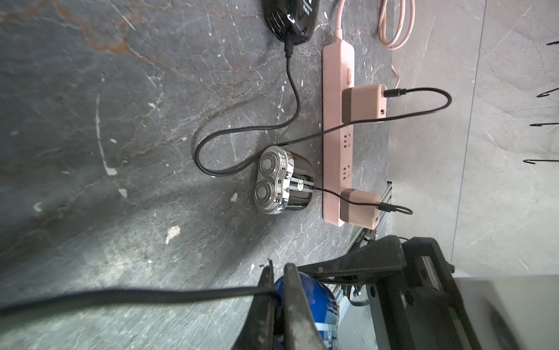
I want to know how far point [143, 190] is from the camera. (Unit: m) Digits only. 0.115
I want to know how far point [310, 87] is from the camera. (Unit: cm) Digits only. 23.9
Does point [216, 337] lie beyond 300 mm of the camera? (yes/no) no
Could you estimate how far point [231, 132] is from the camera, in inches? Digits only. 6.2
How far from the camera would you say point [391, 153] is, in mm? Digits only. 647
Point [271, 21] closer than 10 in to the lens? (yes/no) yes
